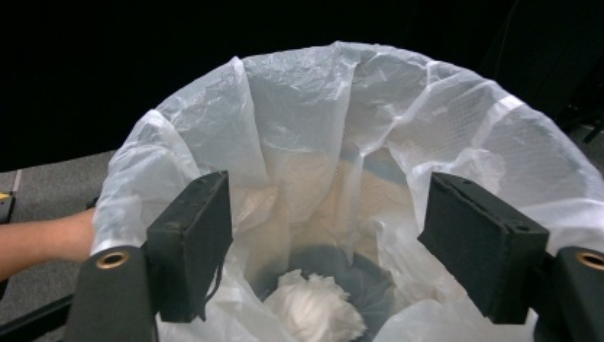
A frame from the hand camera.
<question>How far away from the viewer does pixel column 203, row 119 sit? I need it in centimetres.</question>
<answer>The depth is 19.2 centimetres.</answer>
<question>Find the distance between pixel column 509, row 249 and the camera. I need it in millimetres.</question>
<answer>Around 68 millimetres.</answer>
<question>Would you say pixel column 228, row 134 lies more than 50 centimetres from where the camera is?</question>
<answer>no</answer>
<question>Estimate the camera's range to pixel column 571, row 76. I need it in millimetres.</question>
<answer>It's about 1281 millimetres away.</answer>
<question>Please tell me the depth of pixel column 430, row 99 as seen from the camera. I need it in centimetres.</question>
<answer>It's 21.6 centimetres away.</answer>
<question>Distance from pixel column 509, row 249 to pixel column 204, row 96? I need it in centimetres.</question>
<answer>Best guess: 17.5 centimetres.</answer>
